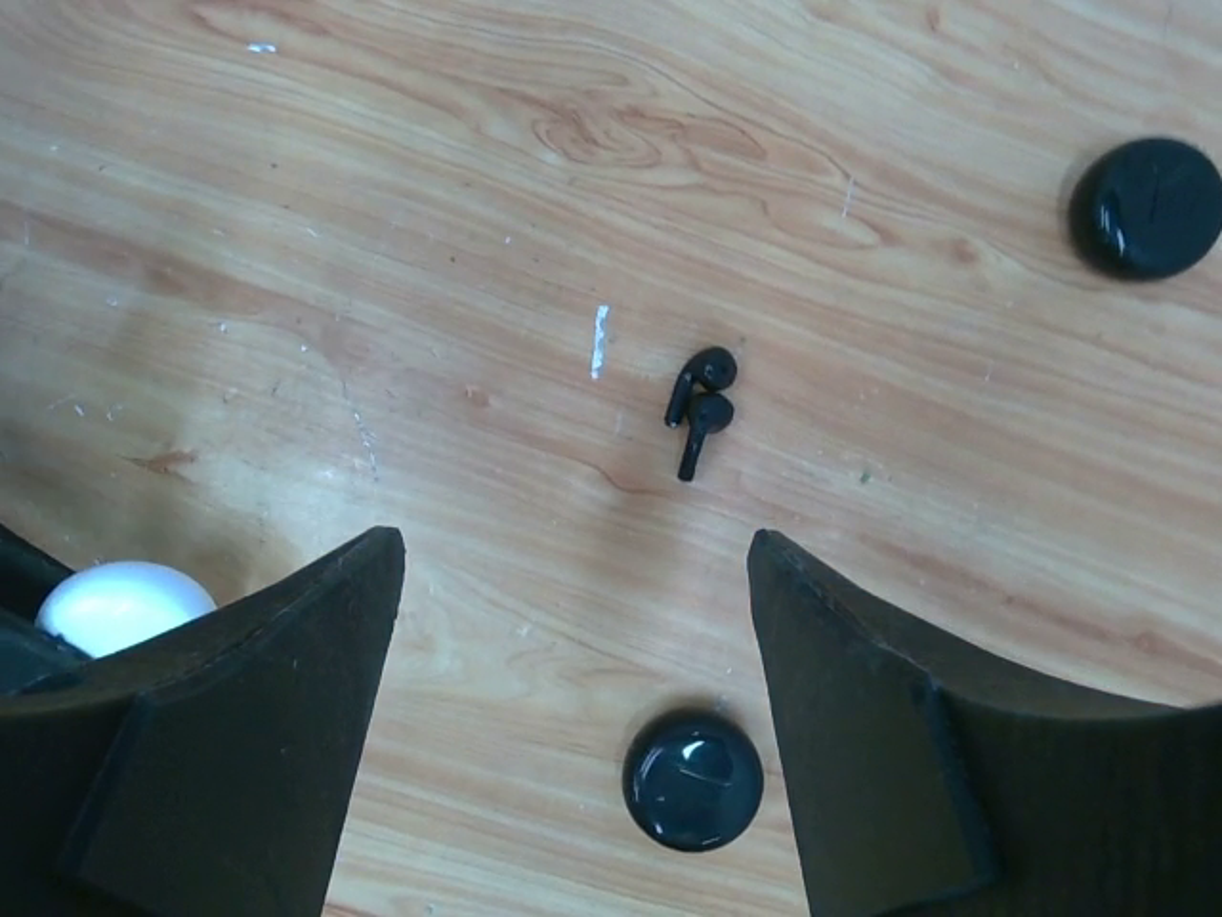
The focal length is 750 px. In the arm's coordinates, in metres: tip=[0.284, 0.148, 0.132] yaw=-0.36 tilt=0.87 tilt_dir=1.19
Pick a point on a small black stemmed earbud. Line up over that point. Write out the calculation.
Small black stemmed earbud: pixel (715, 367)
Spot straight below the gripper: (576, 508)
Gap right in the picture ≈ 0.047 m
Gap up in the picture ≈ 0.050 m
Picture right, in the arm's axes = (cos(yaw), sin(yaw)) = (cos(-0.36), sin(-0.36)) = (0.936, -0.352)
Picture up, in the arm's axes = (-sin(yaw), cos(yaw)) = (0.352, 0.936)
Move = gap right × picture right + gap up × picture up = 0.047 × (0.936, -0.352) + 0.050 × (0.352, 0.936) = (0.062, 0.030) m
New position = tip + move = (0.284, 0.148) + (0.062, 0.030) = (0.346, 0.178) m
Length of the move = √(0.062² + 0.030²) = 0.069 m
Lined up before moving (within 0.02 m)? 0.069 ≥ 0.02, so no
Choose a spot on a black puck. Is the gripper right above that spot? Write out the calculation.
Black puck: pixel (1148, 201)
Spot straight below the gripper: (576, 508)
Gap right in the picture ≈ 0.194 m
Gap up in the picture ≈ 0.106 m
Picture right, in the arm's axes = (cos(yaw), sin(yaw)) = (cos(-0.36), sin(-0.36)) = (0.936, -0.352)
Picture up, in the arm's axes = (-sin(yaw), cos(yaw)) = (0.352, 0.936)
Move = gap right × picture right + gap up × picture up = 0.194 × (0.936, -0.352) + 0.106 × (0.352, 0.936) = (0.219, 0.031) m
New position = tip + move = (0.284, 0.148) + (0.219, 0.031) = (0.503, 0.179) m
Length of the move = √(0.219² + 0.031²) = 0.221 m
Lined up (within 0.02 m)? 0.221 ≥ 0.02, so no
